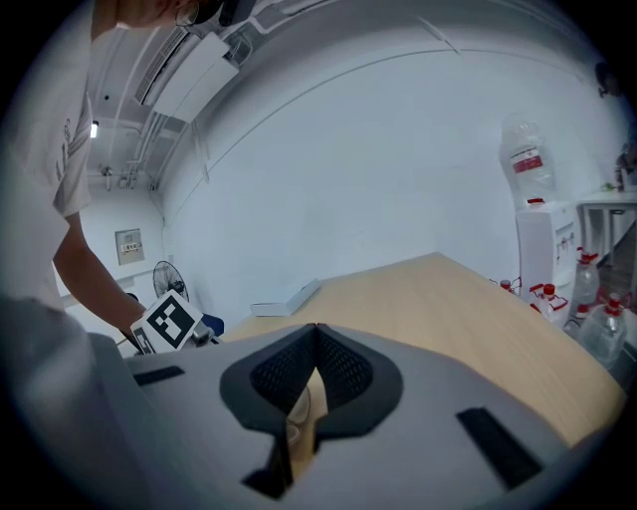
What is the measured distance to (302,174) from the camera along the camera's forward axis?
0.944 meters

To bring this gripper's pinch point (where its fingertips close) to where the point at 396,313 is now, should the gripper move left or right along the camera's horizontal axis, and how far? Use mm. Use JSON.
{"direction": "right", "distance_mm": 214}

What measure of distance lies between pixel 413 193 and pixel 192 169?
2362mm

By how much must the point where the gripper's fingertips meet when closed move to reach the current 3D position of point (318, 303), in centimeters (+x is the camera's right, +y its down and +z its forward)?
(0.3, 17.4, 52.0)

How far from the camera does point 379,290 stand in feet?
1.800

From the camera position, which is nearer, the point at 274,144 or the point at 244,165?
the point at 274,144

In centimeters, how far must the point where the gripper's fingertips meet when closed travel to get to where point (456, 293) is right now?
43.4

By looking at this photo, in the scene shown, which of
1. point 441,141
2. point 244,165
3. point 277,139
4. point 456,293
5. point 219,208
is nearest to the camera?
point 456,293

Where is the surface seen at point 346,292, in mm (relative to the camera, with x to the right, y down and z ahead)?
(119, 185, 646)

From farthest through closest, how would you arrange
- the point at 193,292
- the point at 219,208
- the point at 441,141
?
the point at 193,292 → the point at 219,208 → the point at 441,141

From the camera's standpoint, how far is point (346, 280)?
81.5 cm

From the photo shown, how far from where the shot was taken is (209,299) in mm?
1649

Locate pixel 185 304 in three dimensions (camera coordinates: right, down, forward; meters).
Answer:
(-0.188, 0.075, 0.162)

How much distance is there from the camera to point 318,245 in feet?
3.216

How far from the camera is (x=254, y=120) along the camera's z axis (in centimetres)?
101.8

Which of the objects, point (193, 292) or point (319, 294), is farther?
point (193, 292)

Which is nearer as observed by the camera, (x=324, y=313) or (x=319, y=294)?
(x=324, y=313)

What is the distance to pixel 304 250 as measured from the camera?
40.31 inches

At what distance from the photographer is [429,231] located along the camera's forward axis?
0.723 meters

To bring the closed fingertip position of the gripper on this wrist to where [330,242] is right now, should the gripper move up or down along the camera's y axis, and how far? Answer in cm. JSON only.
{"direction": "up", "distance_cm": 10.5}

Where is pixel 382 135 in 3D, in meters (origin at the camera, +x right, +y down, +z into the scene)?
(0.371, -0.680, 0.723)

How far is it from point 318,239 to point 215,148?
1.547 meters

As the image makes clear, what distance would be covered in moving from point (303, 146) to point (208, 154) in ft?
4.163

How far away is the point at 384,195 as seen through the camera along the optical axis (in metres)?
0.786

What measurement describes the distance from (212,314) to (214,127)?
234.5cm

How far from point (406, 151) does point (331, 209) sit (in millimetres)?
563

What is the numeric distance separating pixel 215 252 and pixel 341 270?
135.6 centimetres
